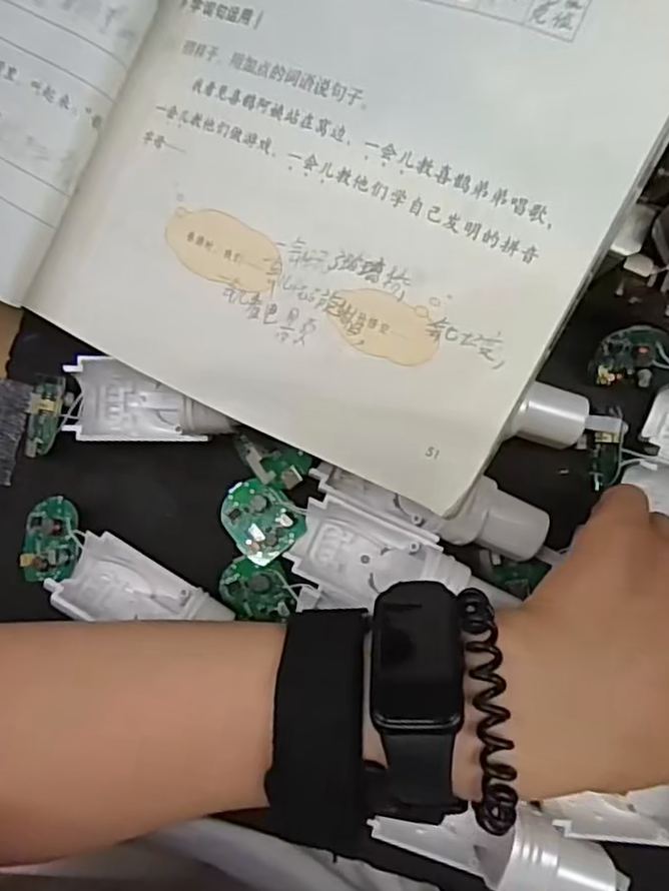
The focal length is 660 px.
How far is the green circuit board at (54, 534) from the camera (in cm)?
27.6
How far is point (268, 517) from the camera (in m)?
0.275
